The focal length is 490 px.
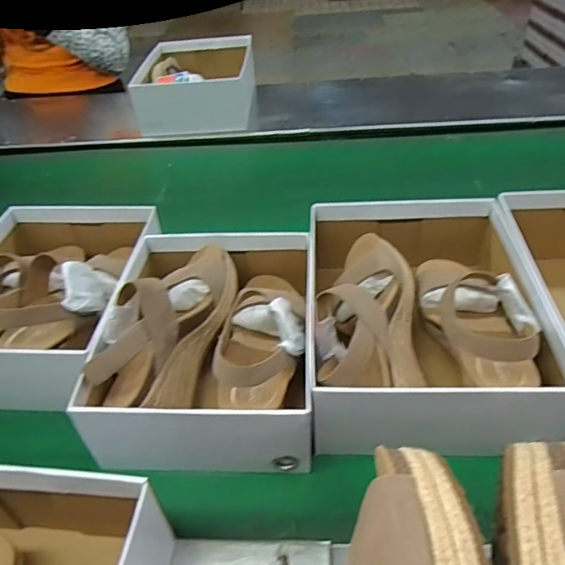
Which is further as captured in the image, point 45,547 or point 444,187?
point 444,187

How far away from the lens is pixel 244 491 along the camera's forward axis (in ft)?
1.56

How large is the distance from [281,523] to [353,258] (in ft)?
1.03

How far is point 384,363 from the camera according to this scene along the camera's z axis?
46.9cm

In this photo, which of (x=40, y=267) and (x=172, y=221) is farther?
(x=172, y=221)

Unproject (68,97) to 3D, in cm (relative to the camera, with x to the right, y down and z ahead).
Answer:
(-60.8, -52.5, 139.5)

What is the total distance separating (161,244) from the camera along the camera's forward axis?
2.090 ft

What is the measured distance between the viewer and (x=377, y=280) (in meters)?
0.57

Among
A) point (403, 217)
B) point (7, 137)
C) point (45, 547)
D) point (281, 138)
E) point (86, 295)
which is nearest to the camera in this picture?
point (45, 547)

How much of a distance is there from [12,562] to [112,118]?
1.31 meters

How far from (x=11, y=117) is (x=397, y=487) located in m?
1.79

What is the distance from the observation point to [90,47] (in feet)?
4.33

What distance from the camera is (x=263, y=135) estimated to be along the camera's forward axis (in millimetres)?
1060

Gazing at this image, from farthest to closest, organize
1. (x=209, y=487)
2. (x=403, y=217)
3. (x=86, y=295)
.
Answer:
(x=403, y=217)
(x=86, y=295)
(x=209, y=487)

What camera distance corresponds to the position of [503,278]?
488 mm

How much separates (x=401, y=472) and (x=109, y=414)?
10.99 inches

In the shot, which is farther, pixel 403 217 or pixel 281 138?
pixel 281 138

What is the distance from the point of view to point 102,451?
0.47 meters

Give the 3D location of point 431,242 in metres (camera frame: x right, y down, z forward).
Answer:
(0.203, -0.054, 0.668)

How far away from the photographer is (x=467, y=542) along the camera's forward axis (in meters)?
0.23

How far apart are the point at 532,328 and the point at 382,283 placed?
0.17 m

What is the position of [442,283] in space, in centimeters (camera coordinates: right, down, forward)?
(18.8, 0.1, 57.5)

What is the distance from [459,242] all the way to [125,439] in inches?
19.03
